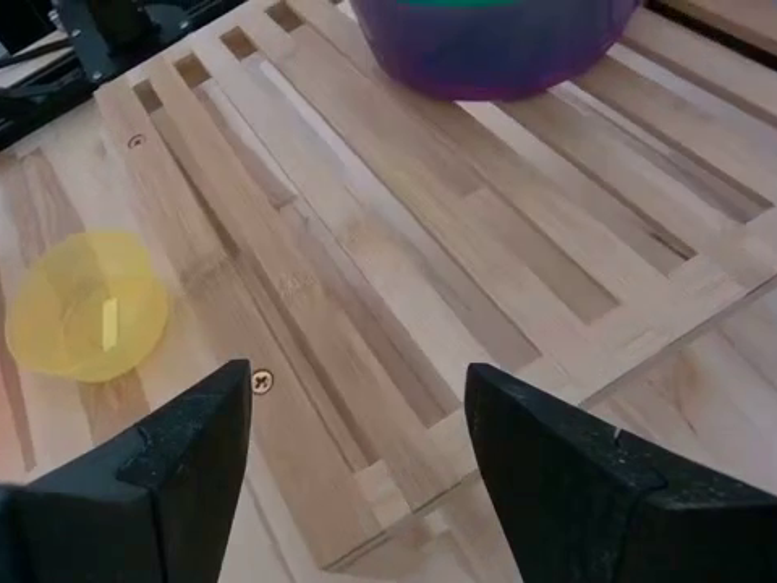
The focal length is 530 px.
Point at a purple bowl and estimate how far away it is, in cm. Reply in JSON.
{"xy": [494, 38], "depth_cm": 16.7}
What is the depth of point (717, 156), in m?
0.17
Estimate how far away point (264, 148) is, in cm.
22.3
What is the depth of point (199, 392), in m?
0.09
